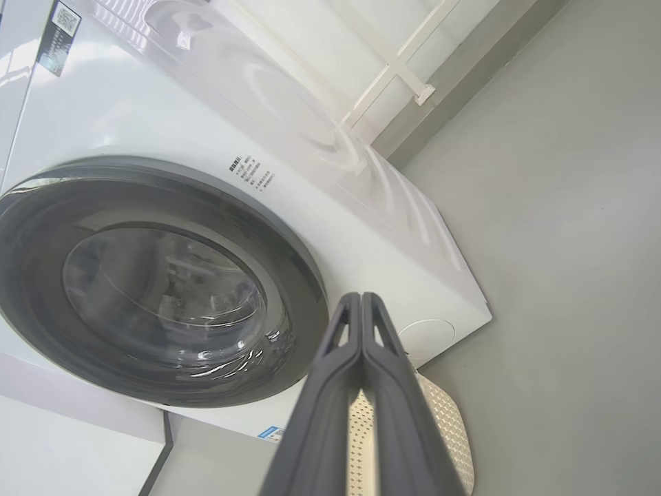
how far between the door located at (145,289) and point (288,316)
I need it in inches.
9.0 inches

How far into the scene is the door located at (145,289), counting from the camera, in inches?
21.1 inches

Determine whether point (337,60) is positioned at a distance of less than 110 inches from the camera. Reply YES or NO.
YES

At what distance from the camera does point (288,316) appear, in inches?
19.9 inches

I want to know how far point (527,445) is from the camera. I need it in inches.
16.9 inches

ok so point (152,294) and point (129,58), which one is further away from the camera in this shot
point (152,294)

